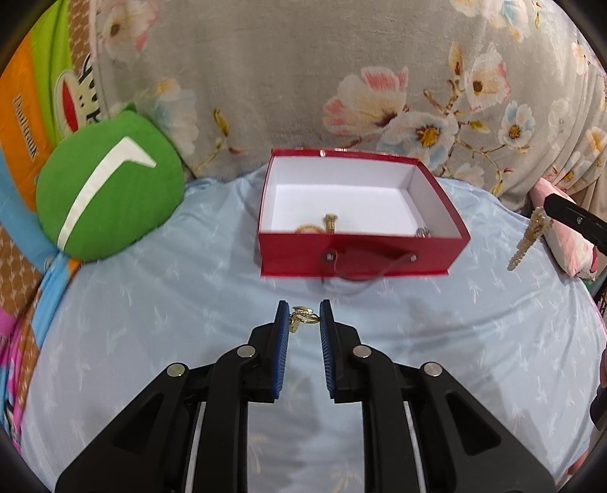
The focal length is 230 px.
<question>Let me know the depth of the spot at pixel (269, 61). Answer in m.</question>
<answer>0.331m</answer>
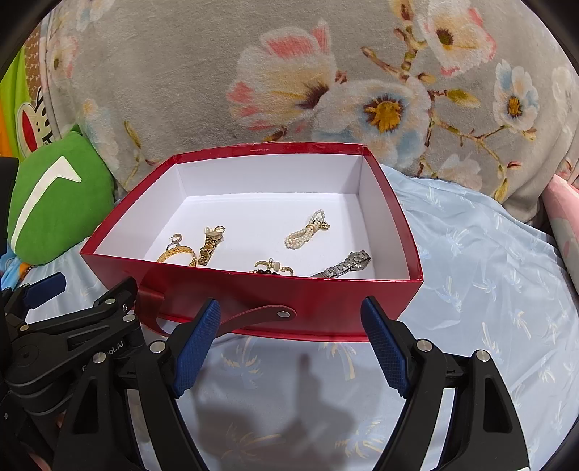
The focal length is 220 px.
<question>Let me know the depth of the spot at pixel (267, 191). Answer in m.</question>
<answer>0.373m</answer>
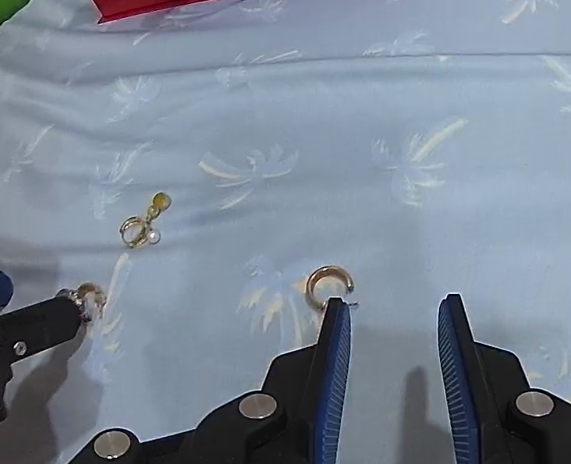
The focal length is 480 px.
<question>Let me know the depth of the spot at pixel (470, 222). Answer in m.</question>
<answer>0.177m</answer>
